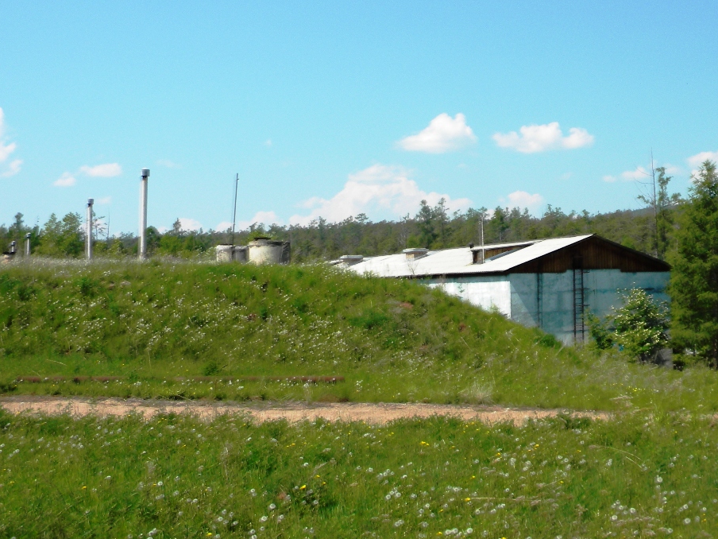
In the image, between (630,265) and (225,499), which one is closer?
(225,499)

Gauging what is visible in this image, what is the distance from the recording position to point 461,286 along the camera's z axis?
3507cm

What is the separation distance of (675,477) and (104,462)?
601cm

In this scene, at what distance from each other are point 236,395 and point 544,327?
22542mm

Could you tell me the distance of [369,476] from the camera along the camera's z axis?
7.68 meters

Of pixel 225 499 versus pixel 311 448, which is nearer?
pixel 225 499

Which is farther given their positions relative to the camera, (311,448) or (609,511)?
(311,448)

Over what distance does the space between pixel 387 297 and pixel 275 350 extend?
4842 millimetres

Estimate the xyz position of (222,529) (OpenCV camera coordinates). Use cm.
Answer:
(-101, 197, 590)

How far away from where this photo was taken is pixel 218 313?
65.5ft

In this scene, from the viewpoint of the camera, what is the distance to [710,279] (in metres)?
38.2

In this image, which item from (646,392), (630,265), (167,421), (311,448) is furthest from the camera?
(630,265)

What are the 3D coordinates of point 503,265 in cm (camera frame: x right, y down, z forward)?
(679, -19, 3382)

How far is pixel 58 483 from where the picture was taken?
711 centimetres

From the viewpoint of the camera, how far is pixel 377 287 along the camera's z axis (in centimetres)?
2258

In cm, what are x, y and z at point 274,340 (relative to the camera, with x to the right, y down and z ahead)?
(-208, 177, 1897)

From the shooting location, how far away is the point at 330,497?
6969mm

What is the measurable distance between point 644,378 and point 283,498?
40.1 ft

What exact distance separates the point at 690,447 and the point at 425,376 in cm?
802

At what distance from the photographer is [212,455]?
8297 millimetres

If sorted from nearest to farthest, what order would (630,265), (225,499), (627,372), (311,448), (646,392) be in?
(225,499), (311,448), (646,392), (627,372), (630,265)

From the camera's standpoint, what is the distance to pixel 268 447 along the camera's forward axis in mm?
8582

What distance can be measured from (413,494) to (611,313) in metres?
29.9
